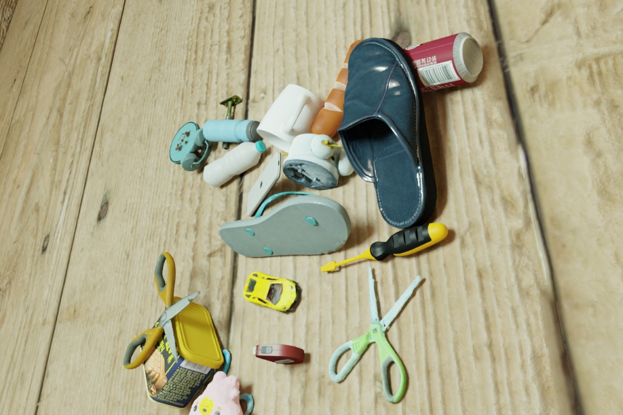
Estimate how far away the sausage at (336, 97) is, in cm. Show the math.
Edges: (357, 39), (327, 135)
Physical size parallel to the image plane ≈ 15.2 cm
Apparent size = √((357 − 327)² + (135 − 39)²) = 101 px
Focal length ≈ 620 px
Distance = focal length × physical size ÷ apparent size = 620 × 15.2 ÷ 101 = 93.3 cm
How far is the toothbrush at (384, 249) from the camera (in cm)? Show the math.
Edges: (321, 270), (447, 228)
Physical size parallel to the image plane ≈ 16.7 cm
Apparent size = √((447 − 321)² + (270 − 228)²) = 133 px
Distance = focal length × physical size ÷ apparent size = 620 × 16.7 ÷ 133 = 77.8 cm
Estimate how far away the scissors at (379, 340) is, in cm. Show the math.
Edges: (417, 276), (395, 403)
Physical size parallel to the image plane ≈ 15.5 cm
Apparent size = √((417 − 395)² + (403 − 276)²) = 129 px
Distance = focal length × physical size ÷ apparent size = 620 × 15.5 ÷ 129 = 74.5 cm
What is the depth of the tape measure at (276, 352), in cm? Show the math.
Edges: (254, 353), (304, 355)
Physical size parallel to the image plane ≈ 6.5 cm
Apparent size = √((304 − 254)² + (355 − 353)²) = 50 px
Distance = focal length × physical size ÷ apparent size = 620 × 6.5 ÷ 50 = 80.6 cm
